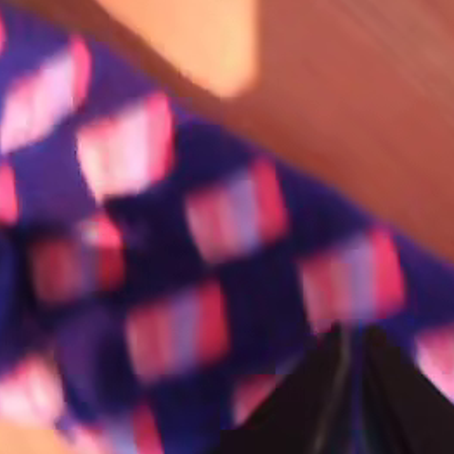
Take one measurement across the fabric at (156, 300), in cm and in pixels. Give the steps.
Actual size ≈ 7.3 cm
Edges: (73, 443), (247, 144)
Size in pixels = √((247 - 73)² + (443 - 144)²) = 346 px
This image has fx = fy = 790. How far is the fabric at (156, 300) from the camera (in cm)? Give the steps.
Depth = focal length × actual size / size in pixels = 790 × 7.3 / 346 = 16.7 cm
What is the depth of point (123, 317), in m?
0.164
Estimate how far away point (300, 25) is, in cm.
18.1
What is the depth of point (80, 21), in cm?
18.4
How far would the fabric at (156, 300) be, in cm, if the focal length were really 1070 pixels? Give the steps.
Depth = focal length × actual size / size in pixels = 1070 × 7.3 / 346 = 22.6 cm
